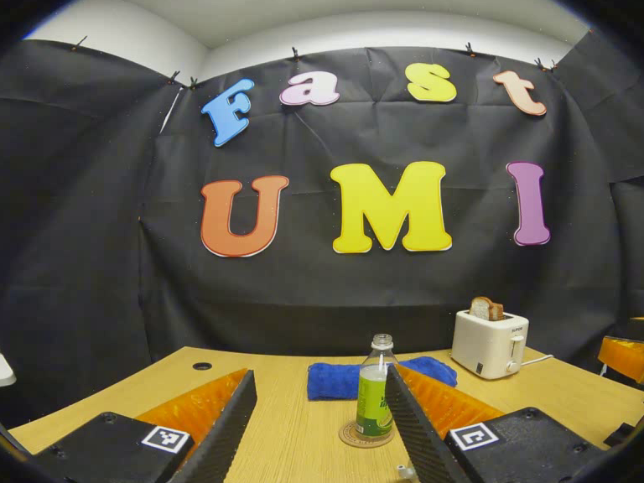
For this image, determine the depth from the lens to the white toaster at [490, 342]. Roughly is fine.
About 17 in from the camera.
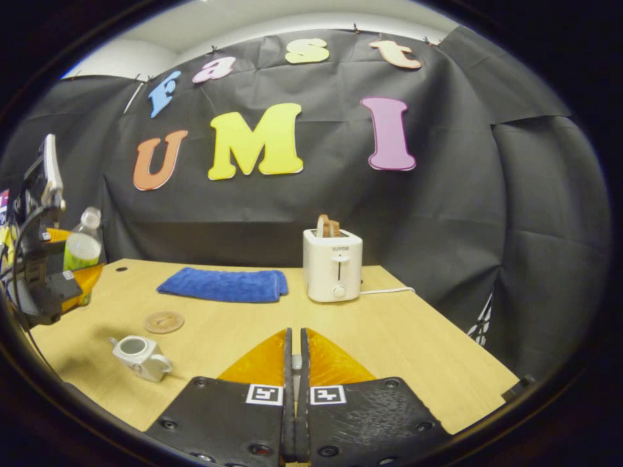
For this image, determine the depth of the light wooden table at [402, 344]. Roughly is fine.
About 11 in from the camera.
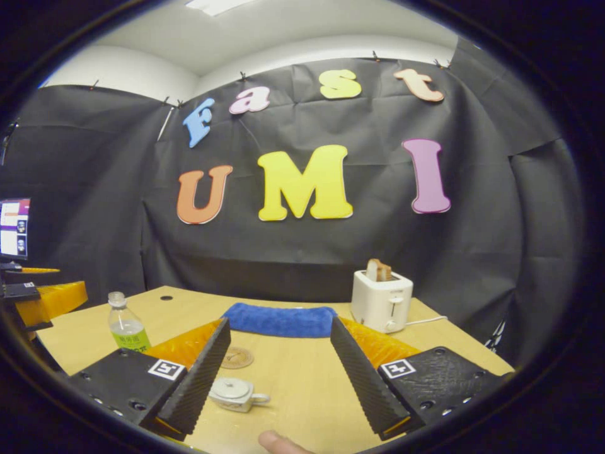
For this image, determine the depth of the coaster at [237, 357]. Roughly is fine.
About 14 in from the camera.
